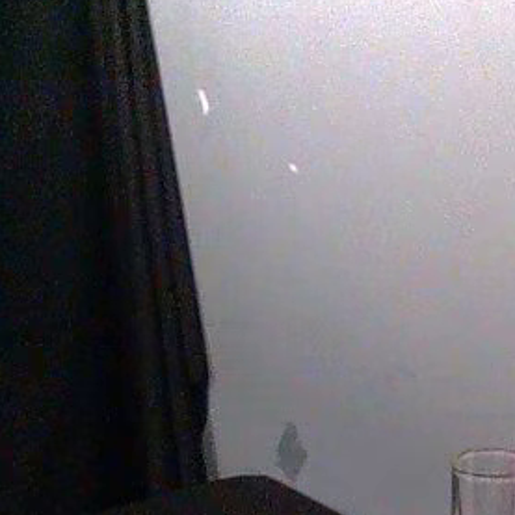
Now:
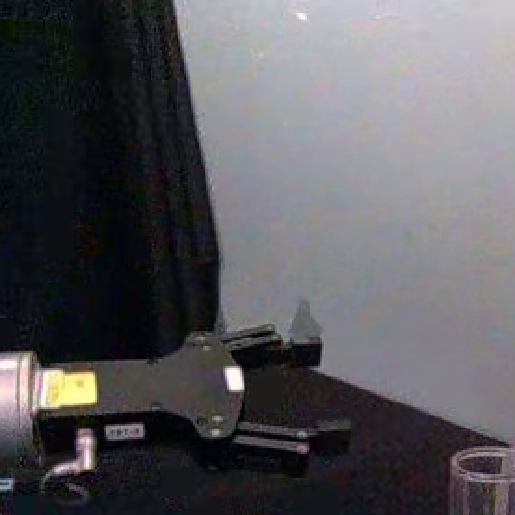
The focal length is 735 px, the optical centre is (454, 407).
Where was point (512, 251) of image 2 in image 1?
[491, 410]
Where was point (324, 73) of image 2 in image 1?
[314, 220]
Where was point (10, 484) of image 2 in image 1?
out of view
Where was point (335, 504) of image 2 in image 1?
out of view
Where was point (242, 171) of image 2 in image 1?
[234, 296]
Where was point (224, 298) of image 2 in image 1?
[213, 409]
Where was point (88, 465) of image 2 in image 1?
out of view
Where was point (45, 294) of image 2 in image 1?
[37, 411]
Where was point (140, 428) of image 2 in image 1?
out of view
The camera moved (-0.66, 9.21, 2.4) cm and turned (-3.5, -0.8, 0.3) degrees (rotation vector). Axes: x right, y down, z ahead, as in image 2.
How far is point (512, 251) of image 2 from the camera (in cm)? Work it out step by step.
Same point in image 1: (491, 410)
Lens distortion: small
With the camera's turn undone = (491, 410) rotated by (3.5, 0.8, -0.3) degrees = (501, 365)
Disparity in y = 365 - 251 = 114 px
Pixels from centre = 365 - 407 = -42 px
Depth = (focal length * move down - pixels from centre * move ahead) / disparity = (735 * 9.21 - (-42) * 2.4) / 114 = (6769.35 - (-100.8)) / 114 = 6870.15 / 114 = 60.3 cm
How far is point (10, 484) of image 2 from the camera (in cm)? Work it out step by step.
Same point in image 1: out of view, so can't triangulate
Estimated depth: about 36.9 cm
